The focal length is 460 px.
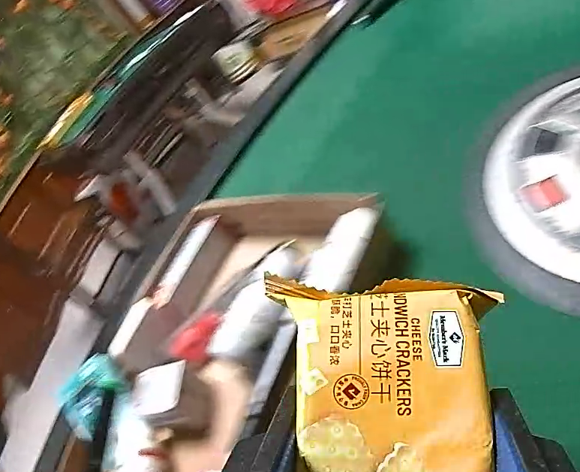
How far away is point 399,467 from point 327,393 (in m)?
0.024

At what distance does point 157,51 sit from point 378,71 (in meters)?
1.447

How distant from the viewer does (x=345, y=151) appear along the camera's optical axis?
390mm

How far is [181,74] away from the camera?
173.0cm

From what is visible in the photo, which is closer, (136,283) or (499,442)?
(499,442)

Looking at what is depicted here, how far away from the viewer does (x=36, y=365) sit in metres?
2.513

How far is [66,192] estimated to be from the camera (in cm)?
268.8

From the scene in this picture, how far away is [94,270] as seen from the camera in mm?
2485

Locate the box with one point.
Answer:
[214, 282]

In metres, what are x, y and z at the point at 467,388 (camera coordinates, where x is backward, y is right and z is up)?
(-0.097, 0.040, -0.035)

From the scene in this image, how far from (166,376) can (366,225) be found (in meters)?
0.160

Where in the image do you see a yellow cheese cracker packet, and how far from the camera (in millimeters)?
[395,422], 95 millimeters

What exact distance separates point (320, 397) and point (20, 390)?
3188 millimetres

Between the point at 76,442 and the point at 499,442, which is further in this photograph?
the point at 76,442

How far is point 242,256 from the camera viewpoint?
37.8cm

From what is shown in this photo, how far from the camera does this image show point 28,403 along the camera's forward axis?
234.3cm

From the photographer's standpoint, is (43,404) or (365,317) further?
(43,404)

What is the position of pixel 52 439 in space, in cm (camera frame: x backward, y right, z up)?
(-41.3, -26.6, -20.2)

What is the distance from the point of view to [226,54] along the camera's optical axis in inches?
117.69
